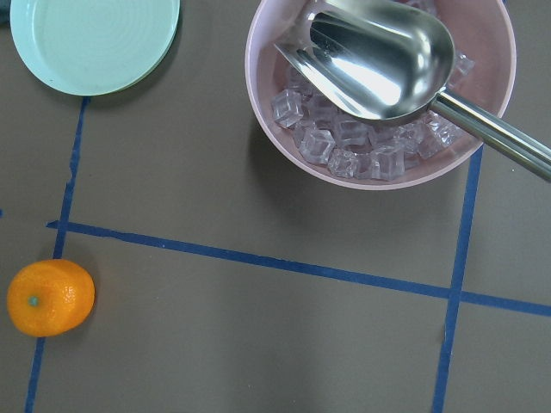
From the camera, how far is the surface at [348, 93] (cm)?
31.5

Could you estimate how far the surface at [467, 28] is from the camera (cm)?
33.7

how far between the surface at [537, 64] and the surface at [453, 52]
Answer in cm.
16.0

